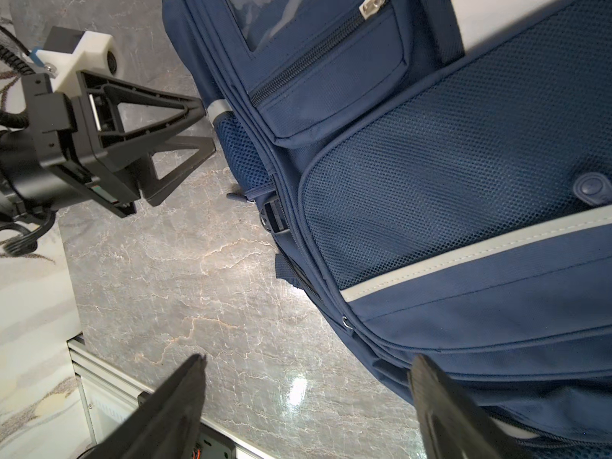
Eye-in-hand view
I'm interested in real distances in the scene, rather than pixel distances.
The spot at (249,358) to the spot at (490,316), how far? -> around 27.2 centimeters
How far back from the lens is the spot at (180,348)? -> around 38.9 centimeters
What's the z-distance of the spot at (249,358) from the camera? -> around 33.2 centimeters
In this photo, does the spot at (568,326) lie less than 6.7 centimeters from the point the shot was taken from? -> no
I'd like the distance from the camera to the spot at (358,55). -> around 15.2 centimeters
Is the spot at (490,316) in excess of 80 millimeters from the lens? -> yes
